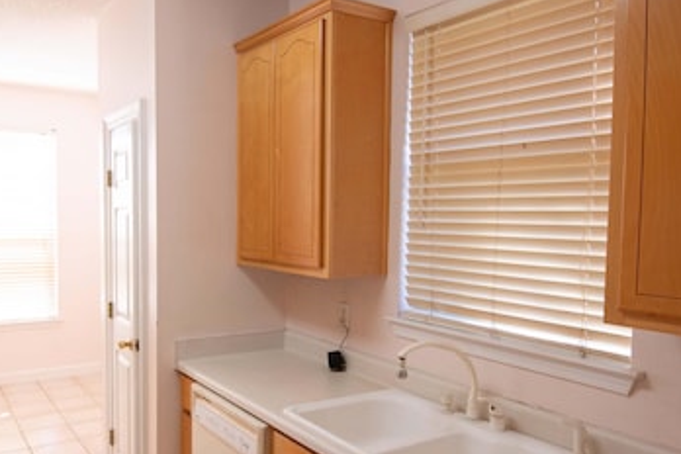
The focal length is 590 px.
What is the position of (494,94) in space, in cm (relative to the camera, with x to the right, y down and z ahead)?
(51, -45, 211)

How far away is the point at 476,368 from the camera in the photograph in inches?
83.8

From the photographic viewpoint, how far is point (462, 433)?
1967 mm

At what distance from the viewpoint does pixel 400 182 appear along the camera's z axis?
2439 millimetres

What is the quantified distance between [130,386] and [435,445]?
174cm

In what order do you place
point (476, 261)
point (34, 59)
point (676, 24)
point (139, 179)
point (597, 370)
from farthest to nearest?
point (34, 59) → point (139, 179) → point (476, 261) → point (597, 370) → point (676, 24)

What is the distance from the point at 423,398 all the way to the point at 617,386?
0.73 metres

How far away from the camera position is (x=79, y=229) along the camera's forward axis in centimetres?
542

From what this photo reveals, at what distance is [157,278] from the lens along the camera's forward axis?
2.64m

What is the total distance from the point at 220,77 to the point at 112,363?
1705 millimetres

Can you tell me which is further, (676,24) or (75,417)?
(75,417)

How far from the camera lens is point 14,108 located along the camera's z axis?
507 centimetres

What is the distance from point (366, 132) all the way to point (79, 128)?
3987mm

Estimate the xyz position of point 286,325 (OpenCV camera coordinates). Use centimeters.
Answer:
(-29, 52, 306)

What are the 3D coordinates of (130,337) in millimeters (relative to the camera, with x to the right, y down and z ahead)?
(-1087, 570, 2899)

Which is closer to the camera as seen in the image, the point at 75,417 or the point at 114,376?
the point at 114,376

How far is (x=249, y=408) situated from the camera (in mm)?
2162

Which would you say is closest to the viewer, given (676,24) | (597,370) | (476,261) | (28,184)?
(676,24)

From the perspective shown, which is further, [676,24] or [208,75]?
[208,75]

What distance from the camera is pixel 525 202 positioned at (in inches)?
78.9

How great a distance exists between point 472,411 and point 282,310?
1.29 m

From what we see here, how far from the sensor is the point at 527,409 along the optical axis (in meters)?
1.93

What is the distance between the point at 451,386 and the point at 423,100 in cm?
109
